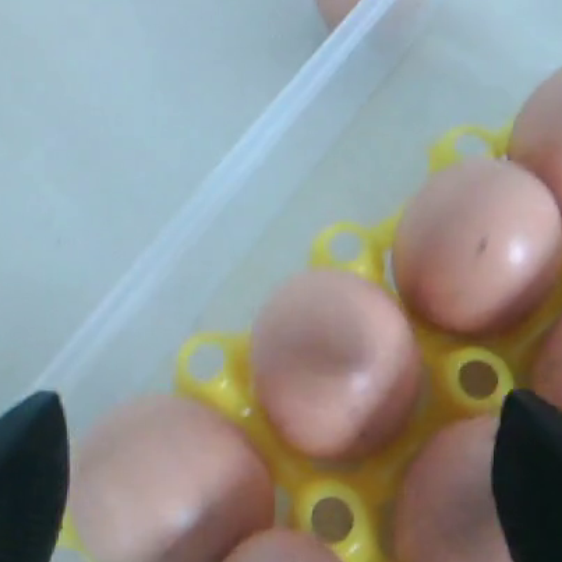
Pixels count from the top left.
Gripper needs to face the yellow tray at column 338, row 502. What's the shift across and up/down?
Approximately 12 mm to the right and 35 mm down.
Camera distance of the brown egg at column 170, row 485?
Around 150 mm.
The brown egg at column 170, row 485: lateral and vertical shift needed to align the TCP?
25 mm to the left and 28 mm down to line up with the brown egg at column 170, row 485.
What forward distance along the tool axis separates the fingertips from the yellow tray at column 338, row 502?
About 25 mm along the axis.
